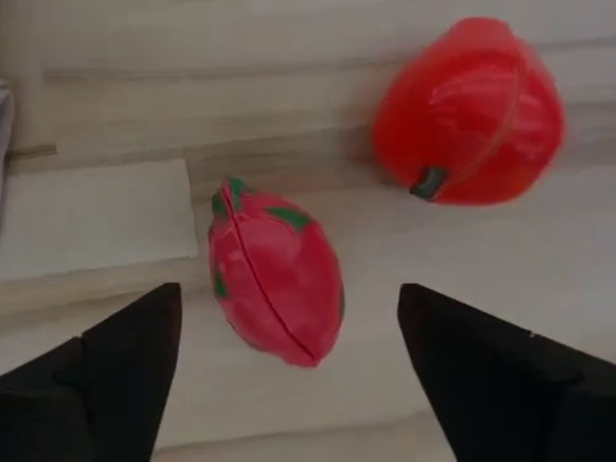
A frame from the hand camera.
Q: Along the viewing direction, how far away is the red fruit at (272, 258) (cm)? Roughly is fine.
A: 13 cm
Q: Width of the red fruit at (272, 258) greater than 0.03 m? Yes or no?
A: Yes
